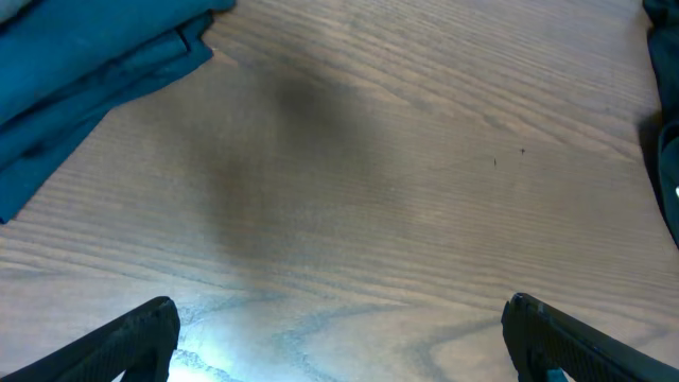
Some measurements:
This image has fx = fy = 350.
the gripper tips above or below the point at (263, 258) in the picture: below
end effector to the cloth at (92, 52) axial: 15.5 centimetres
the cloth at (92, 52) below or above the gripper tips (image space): above
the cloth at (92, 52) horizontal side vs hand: left
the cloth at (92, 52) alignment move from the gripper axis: 15.3 centimetres left, 5.7 centimetres up
